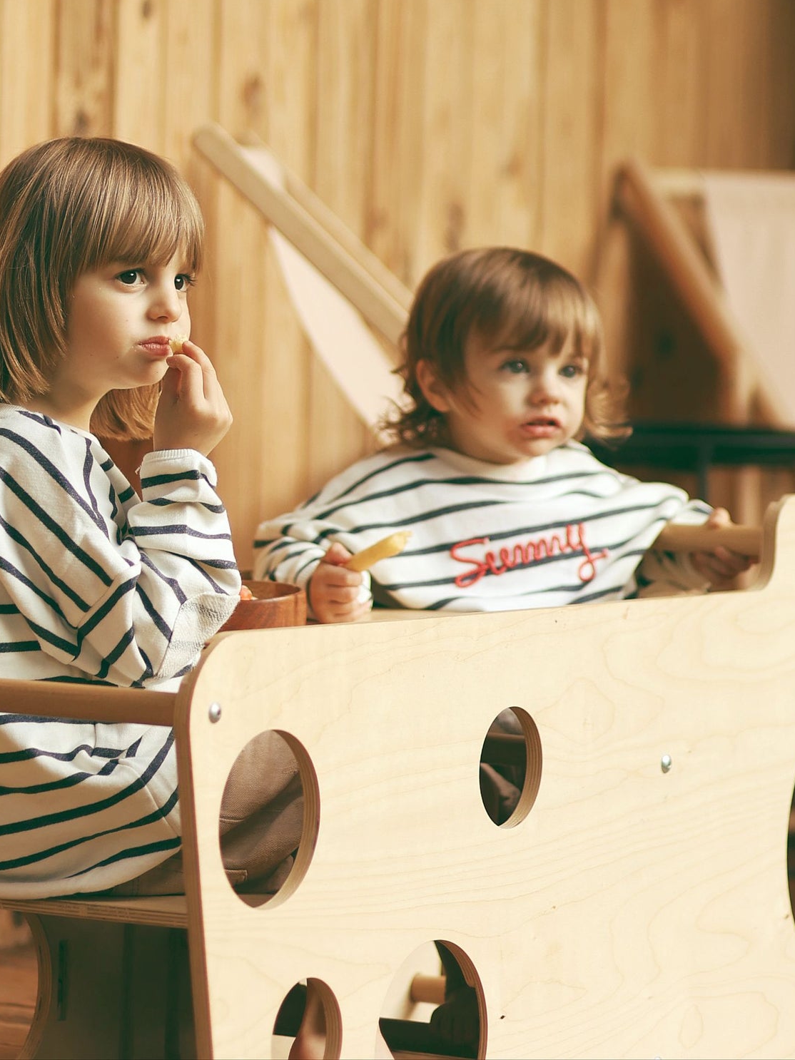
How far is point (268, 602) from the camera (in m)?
5.280
